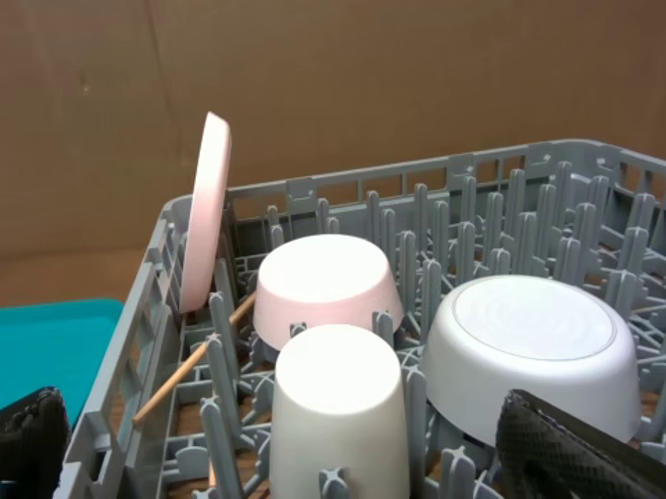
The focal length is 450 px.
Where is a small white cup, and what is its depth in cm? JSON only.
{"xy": [337, 406], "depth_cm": 18.5}
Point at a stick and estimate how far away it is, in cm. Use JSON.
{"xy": [183, 369], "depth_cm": 29.8}
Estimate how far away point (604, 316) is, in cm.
24.0
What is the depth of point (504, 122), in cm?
56.9
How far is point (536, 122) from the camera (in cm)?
56.9
